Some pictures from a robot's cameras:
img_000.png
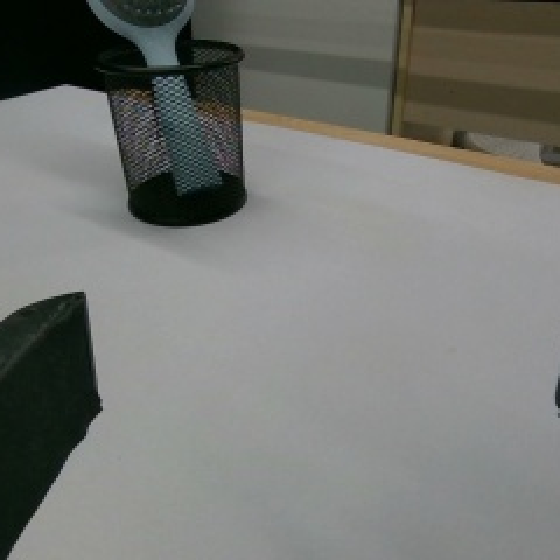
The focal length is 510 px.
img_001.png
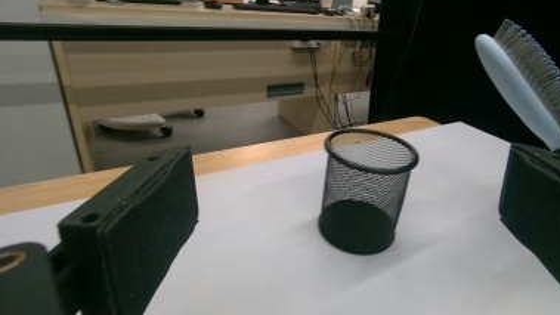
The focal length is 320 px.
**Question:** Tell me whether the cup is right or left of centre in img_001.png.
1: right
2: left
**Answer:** 1

